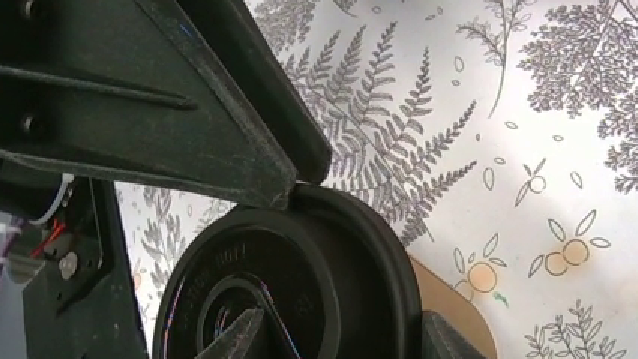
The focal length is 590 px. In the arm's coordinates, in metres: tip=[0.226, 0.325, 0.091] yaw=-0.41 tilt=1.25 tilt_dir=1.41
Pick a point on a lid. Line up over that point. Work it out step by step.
Lid: pixel (276, 349)
Where the gripper would land: (346, 325)
Error right in the image ≈ 0.010 m, after correcting for the viewing angle (in raw pixels, the point is left of the landing spot)
Error up in the image ≈ -0.010 m
Image right, in the arm's axes = (cos(yaw), sin(yaw)) = (cos(-0.41), sin(-0.41)) = (0.917, -0.399)
Image up, in the arm's axes = (-sin(yaw), cos(yaw)) = (0.399, 0.917)
Move = error right × image right + error up × image up = 0.010 × (0.917, -0.399) + (-0.010) × (0.399, 0.917) = (0.005, -0.013) m
Goal = tip + move = (0.226, 0.325) + (0.005, -0.013) = (0.231, 0.312) m
Length of the move = √(0.005² + (-0.013)²) = 0.014 m
Already lined up (within 0.02 m)? 0.014 < 0.02, so yes
